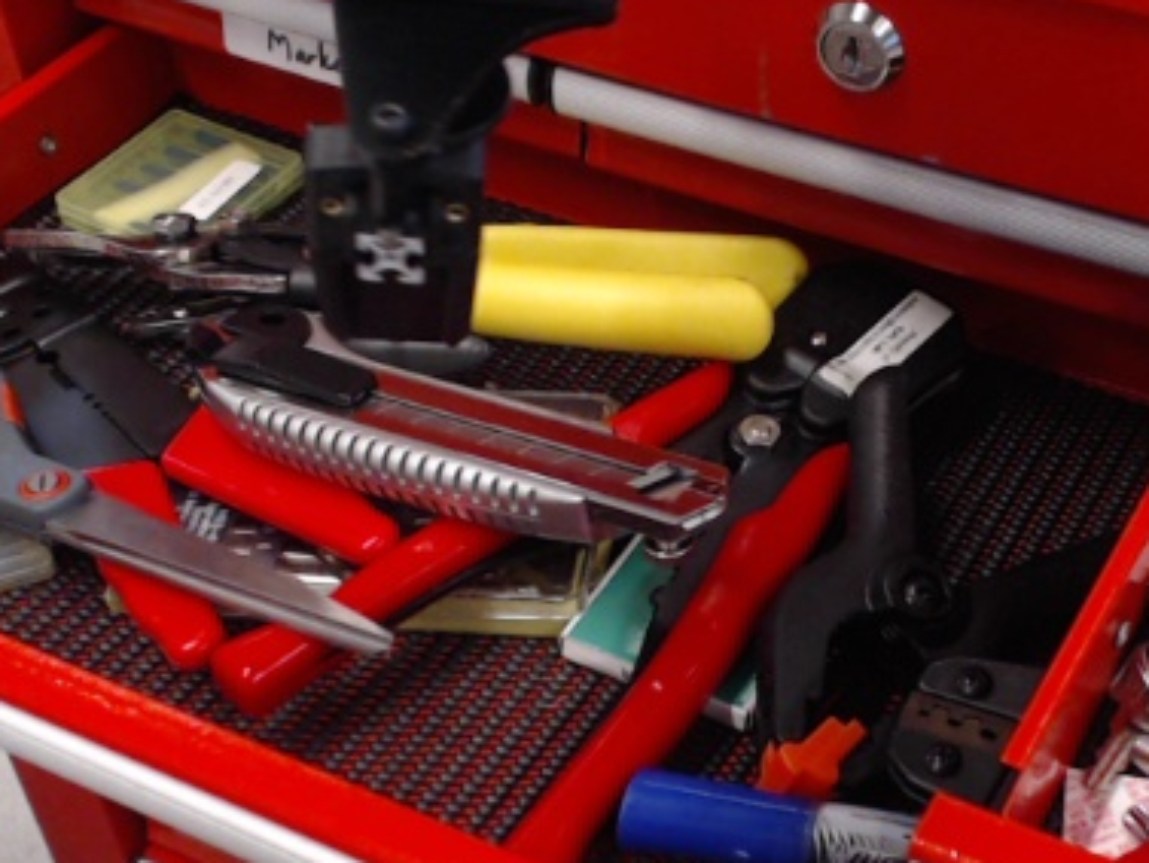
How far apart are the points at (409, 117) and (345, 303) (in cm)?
4.8
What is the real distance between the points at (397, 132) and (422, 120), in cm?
0.4
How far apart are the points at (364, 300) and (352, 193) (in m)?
0.036
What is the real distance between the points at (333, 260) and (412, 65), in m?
0.038
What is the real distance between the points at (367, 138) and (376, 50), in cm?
1.9
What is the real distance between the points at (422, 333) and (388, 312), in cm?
0.8
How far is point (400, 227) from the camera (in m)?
0.290
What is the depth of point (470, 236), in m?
0.302
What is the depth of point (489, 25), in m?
0.291
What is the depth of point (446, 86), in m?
0.283
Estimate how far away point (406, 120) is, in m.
0.278
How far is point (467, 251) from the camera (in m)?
0.305
